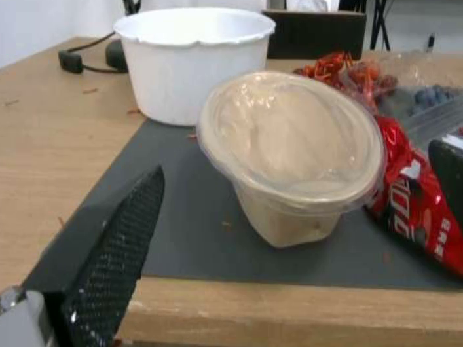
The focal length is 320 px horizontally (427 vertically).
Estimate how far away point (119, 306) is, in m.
0.086
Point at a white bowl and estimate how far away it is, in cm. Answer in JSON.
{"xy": [192, 60], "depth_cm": 37.5}
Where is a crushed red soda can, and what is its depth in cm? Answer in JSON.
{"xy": [422, 211], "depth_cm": 23.7}
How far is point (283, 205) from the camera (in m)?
0.187
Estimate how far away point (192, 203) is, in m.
0.295
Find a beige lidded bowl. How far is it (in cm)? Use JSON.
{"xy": [291, 154], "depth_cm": 27.8}
